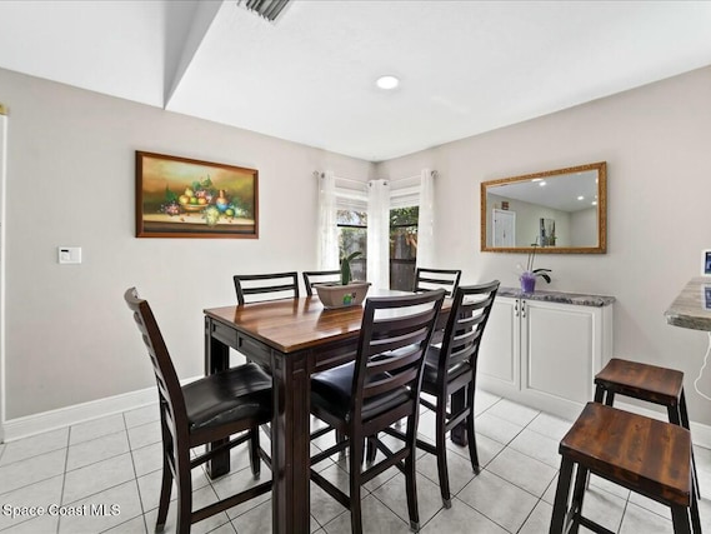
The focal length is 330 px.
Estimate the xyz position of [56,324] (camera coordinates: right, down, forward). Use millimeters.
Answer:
(-2165, 417, 2386)

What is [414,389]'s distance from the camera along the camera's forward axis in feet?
5.32

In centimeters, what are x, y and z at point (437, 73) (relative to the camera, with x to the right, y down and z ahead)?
(56, -130, 225)

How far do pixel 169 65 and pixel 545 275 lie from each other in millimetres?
3379

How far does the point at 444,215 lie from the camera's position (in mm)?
3760

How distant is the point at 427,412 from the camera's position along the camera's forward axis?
2.69m

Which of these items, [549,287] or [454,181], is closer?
[549,287]

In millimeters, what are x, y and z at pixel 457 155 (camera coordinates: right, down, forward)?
(1104, -1199, 3605)

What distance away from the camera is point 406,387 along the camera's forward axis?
5.62 feet

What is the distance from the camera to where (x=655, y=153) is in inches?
94.5

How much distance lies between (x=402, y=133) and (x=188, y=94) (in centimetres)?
197

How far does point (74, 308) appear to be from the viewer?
2449 millimetres

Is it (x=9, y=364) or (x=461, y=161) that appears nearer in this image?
(x=9, y=364)

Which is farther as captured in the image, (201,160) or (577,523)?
(201,160)

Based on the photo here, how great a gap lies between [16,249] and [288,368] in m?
2.30

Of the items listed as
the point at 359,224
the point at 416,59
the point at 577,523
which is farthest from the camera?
the point at 359,224

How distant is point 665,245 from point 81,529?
149 inches

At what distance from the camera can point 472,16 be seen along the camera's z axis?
1.72 m

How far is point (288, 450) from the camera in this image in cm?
131

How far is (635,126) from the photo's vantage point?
2.48 meters

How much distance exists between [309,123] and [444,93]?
1.25m

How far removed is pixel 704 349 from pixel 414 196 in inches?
112

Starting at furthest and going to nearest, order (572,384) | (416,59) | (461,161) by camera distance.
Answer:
(461,161) → (572,384) → (416,59)
